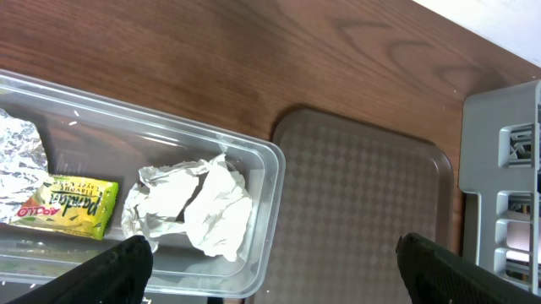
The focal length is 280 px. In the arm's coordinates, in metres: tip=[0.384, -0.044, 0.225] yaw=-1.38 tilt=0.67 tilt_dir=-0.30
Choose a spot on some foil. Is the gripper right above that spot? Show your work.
Foil: pixel (23, 157)
Spot straight below the gripper: (203, 207)
Error right in the image: about -0.162 m
Error up in the image: about 0.046 m
Image right, in the arm's axes = (cos(yaw), sin(yaw)) = (cos(-1.38), sin(-1.38)) = (0.190, -0.982)
Image up, in the arm's axes = (-sin(yaw), cos(yaw)) = (0.982, 0.190)
Move = error right * image right + error up * image up = -0.162 * (0.190, -0.982) + 0.046 * (0.982, 0.190) = (0.014, 0.168) m
Target = tip + move = (0.384, -0.044) + (0.014, 0.168) = (0.398, 0.124) m
Distance to move = sqrt(0.014^2 + 0.168^2) = 0.169 m
Lined up (within 0.02 m)? 0.169 >= 0.02, so no
